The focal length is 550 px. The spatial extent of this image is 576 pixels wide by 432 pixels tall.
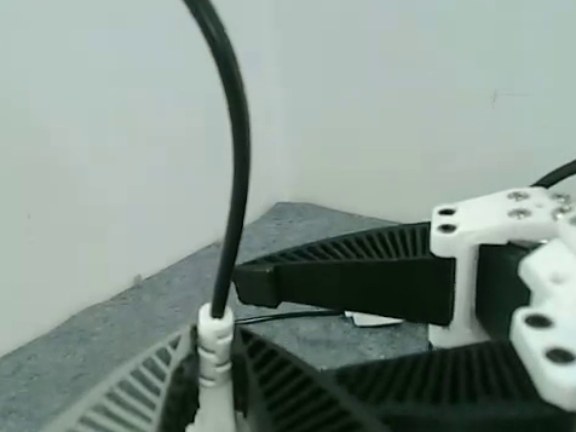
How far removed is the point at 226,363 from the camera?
0.398ft

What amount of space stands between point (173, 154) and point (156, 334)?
0.244 metres

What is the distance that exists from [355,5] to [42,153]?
426 millimetres

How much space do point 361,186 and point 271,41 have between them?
9.77 inches

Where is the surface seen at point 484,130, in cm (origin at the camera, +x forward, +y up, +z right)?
(68.5, 10.4, 23.8)

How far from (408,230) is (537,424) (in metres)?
0.093

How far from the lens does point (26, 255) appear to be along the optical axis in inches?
21.51

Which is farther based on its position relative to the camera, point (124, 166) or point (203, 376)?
point (124, 166)

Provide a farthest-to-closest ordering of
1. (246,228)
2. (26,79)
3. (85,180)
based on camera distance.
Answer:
1. (246,228)
2. (85,180)
3. (26,79)

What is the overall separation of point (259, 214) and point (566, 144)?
424mm

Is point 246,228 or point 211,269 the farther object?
point 246,228

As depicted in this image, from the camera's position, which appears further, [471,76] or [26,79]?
[471,76]

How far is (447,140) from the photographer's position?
2.346 ft

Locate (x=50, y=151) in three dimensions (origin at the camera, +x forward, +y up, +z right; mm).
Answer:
(553, 66, -244)

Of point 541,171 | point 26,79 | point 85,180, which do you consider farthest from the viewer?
point 541,171

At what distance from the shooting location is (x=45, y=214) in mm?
558

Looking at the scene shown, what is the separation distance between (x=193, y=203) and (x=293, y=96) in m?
0.228

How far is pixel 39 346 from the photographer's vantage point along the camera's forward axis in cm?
54.6

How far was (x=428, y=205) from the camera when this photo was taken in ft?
2.484

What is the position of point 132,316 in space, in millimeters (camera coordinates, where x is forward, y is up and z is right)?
(591, -111, -172)

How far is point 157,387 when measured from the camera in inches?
3.90

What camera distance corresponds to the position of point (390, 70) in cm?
72.4

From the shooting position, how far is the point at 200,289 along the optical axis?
0.639 meters
